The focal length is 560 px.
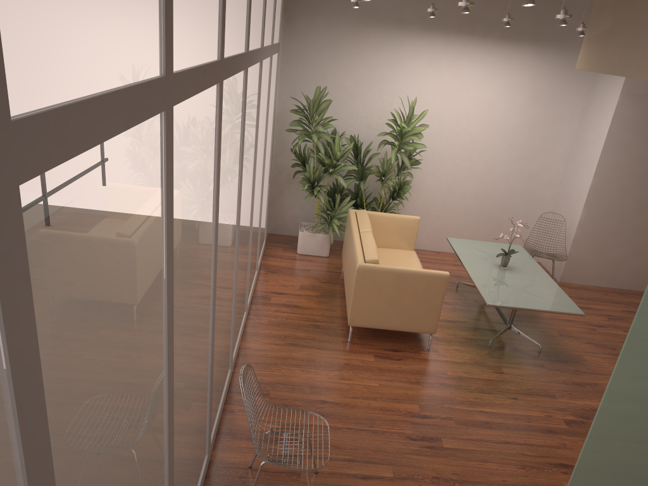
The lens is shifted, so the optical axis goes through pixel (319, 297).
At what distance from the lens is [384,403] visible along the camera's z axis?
14.9 feet

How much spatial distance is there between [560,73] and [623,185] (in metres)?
1.60

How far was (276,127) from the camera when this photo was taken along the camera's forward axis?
7305 mm

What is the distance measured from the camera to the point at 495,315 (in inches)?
248

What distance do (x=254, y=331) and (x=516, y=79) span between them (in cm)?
468

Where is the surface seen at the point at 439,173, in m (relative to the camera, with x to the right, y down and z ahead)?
(1.62, -1.68, 7.56)

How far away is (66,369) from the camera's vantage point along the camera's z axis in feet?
3.83

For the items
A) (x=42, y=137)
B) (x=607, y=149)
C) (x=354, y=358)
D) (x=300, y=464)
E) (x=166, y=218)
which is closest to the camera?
(x=42, y=137)

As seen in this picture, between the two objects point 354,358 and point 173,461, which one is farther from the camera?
point 354,358

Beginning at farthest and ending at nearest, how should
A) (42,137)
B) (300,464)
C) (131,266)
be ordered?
1. (300,464)
2. (131,266)
3. (42,137)

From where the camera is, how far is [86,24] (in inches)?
42.9

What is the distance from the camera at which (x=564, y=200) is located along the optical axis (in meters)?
7.54

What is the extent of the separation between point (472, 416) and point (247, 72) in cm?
310

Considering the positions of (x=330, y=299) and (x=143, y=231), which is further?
(x=330, y=299)

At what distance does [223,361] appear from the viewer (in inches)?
158

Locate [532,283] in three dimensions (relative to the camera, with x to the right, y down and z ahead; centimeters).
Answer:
(220, -14, 577)

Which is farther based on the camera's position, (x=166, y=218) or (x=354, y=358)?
(x=354, y=358)

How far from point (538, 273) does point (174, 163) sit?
5036 mm

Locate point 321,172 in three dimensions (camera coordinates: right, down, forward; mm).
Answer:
(26, -1688, 7556)

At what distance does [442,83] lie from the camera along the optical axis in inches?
278

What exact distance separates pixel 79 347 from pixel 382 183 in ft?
19.8

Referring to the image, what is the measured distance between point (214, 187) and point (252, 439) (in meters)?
1.37

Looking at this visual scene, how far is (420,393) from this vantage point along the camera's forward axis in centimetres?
473
